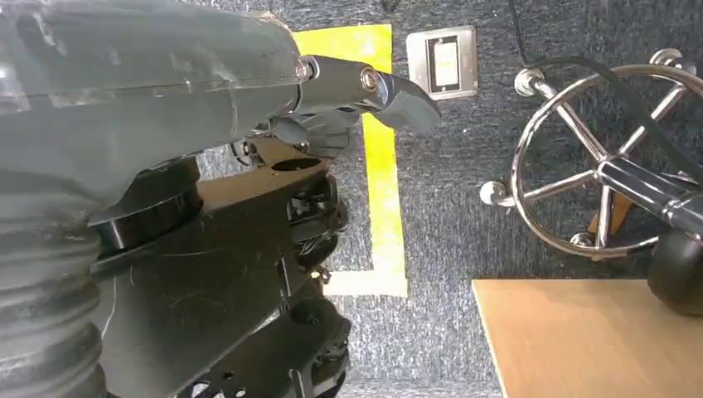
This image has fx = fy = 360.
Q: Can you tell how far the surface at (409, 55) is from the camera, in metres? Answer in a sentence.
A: In camera coordinates, the surface at (409, 55) has a depth of 0.471 metres.
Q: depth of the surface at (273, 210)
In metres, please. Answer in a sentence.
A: In camera coordinates, the surface at (273, 210) has a depth of 0.224 metres.
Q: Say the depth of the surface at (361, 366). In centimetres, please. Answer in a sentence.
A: The surface at (361, 366) sits 59.9 centimetres from the camera.
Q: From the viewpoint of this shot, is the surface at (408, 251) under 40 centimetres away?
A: no
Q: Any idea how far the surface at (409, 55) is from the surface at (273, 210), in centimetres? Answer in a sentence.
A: The surface at (273, 210) lies at a distance from the surface at (409, 55) of about 34.0 centimetres.
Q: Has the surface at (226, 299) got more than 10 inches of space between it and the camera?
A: no
